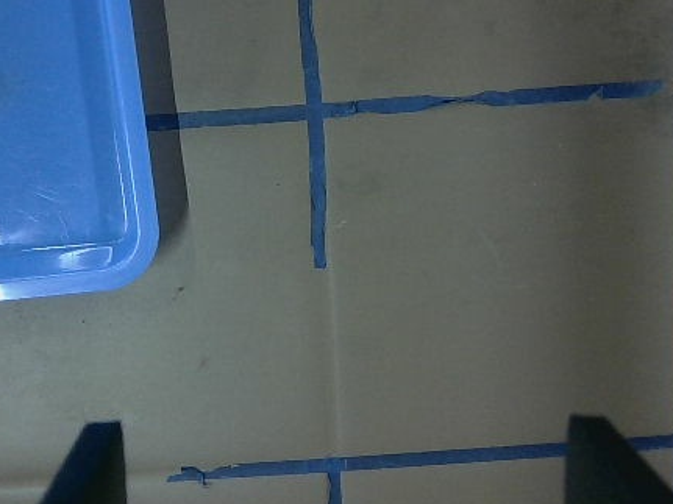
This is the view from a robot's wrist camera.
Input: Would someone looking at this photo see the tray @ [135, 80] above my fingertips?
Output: Yes.
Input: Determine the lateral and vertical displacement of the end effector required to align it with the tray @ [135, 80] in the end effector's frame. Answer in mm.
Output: Move 102 mm to the left and 88 mm up.
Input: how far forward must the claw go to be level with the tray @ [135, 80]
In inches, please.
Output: Close to 10.7 in.
